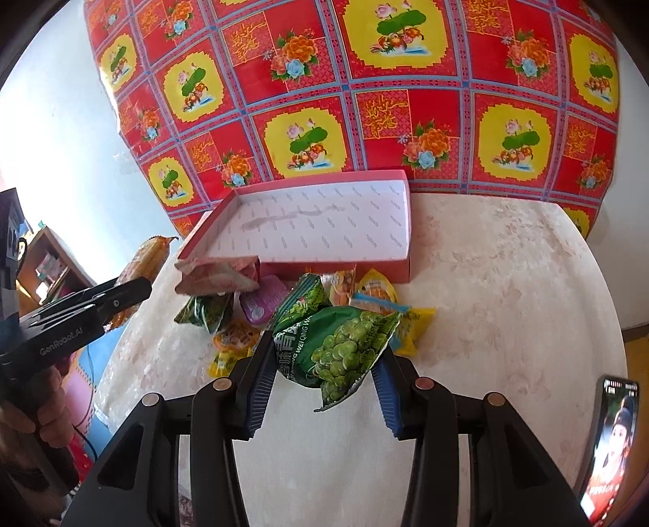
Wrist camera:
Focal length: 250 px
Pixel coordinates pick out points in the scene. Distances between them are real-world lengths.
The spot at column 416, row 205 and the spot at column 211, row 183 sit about 34.5 cm from each other.
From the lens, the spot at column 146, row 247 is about 17.7 cm away.
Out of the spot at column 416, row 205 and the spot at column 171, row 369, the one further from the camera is the spot at column 416, row 205.
